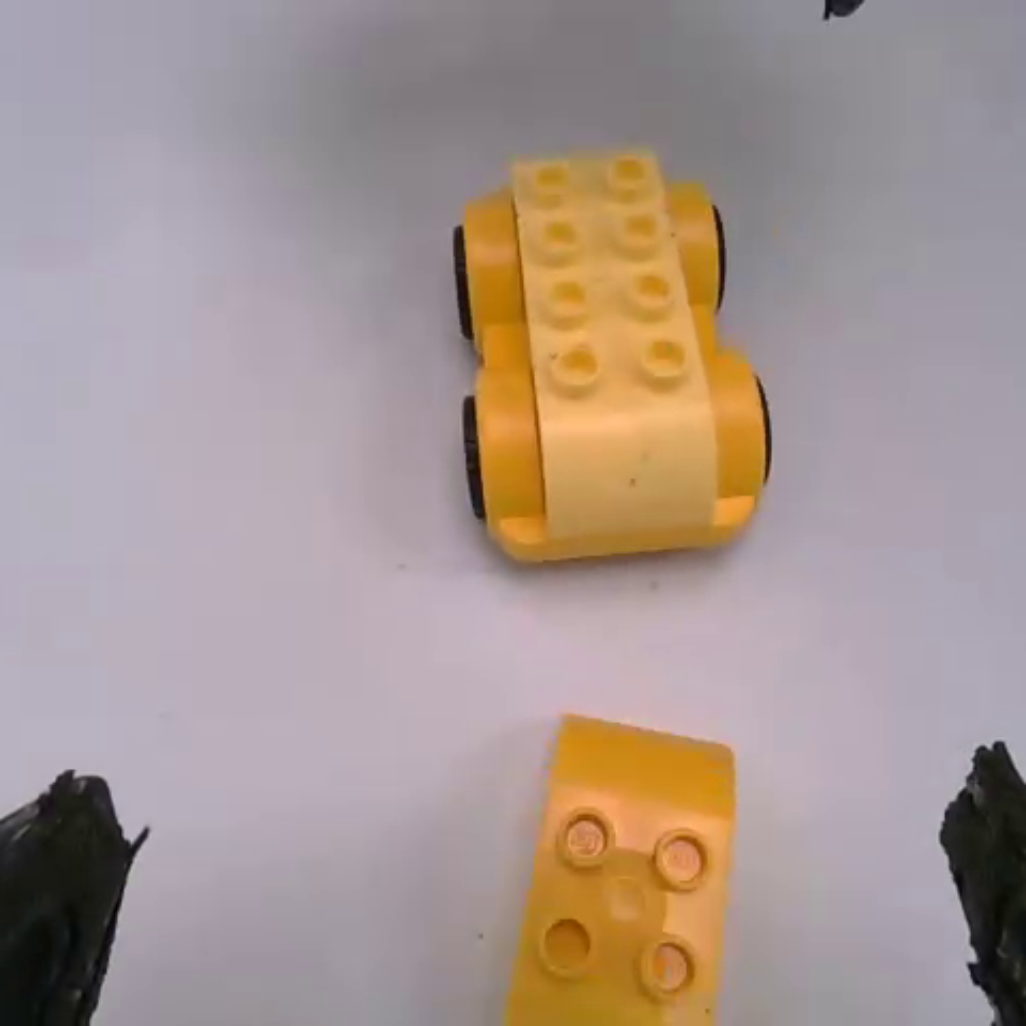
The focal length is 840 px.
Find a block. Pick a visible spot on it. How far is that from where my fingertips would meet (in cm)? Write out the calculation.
Where the fingertips would meet: at (522, 824), depth ~ 9.5 cm
Block: at (625, 890), depth ~ 13.5 cm
Ahead = object depth - fingertip depth = 13.5 - 9.5 = 4.0 cm
Right of the fingertips ~ 1.7 cm
Down from the fingertips ~ 2.6 cm
Total distance = sqrt(ahead**2 + right**2 + down**2) = sqrt(4.0**2 + 1.7**2 + 2.6**2) = 5.1 cm
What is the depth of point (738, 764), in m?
0.16
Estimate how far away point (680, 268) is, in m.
0.17
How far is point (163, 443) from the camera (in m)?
0.20
